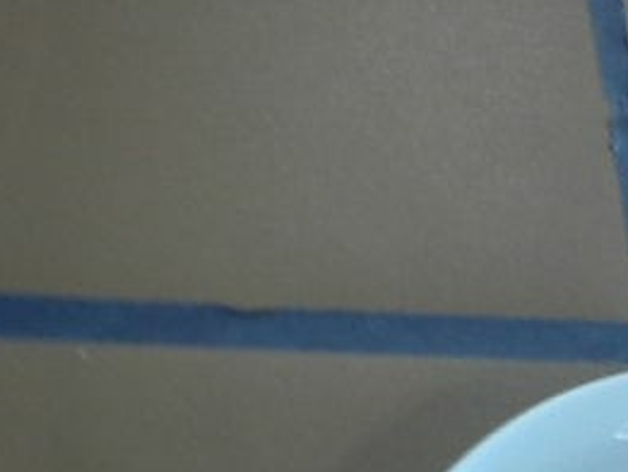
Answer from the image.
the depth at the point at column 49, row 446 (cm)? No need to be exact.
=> ~22 centimeters
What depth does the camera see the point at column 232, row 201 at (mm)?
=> ~251 millimeters
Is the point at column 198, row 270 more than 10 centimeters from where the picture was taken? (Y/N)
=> Y
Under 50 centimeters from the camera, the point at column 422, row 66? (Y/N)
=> Y
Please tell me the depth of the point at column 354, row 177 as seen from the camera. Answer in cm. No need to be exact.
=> ~26 centimeters
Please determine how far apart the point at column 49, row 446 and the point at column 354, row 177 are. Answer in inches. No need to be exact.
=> ~4 inches
